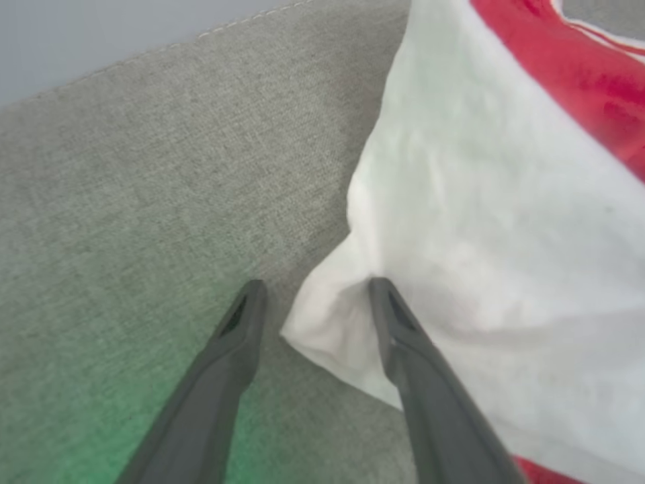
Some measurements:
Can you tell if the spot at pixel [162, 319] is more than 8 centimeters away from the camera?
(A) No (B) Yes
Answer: B
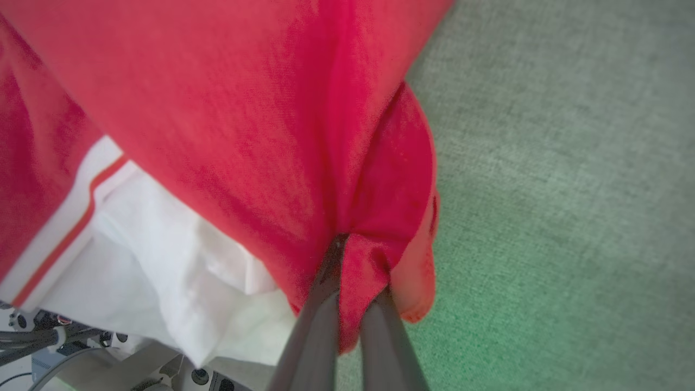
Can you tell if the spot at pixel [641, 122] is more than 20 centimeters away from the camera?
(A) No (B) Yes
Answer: A
